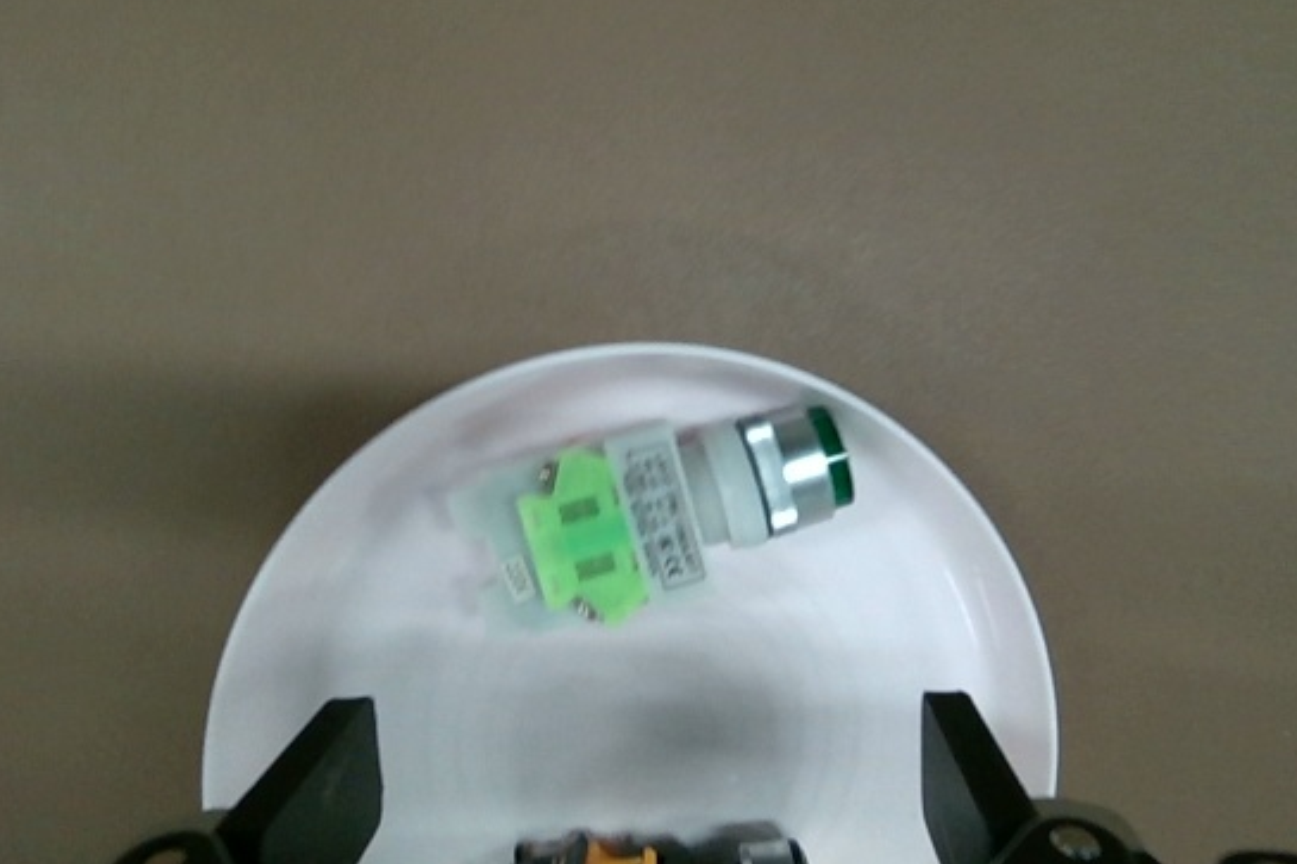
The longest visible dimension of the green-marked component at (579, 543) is 3.5 cm.
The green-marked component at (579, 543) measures 2.0 cm across.
